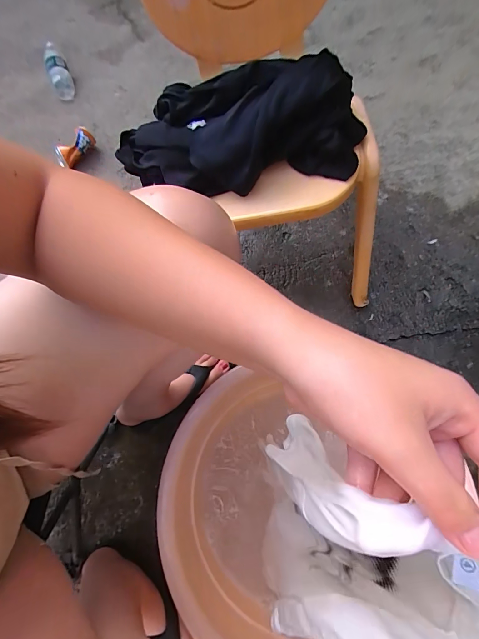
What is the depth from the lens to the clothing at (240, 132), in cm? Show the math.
Opposite edges: (116, 158), (359, 119)
Physical size across the line of sight ≈ 35.4 cm
Size in pixels = √((359 - 116)² + (158 - 119)²) = 246 px
Focal length ≈ 330 px
Distance from the camera = focal length · physical size / size in pixels = 330 · 35.4 / 246 = 47.5 cm
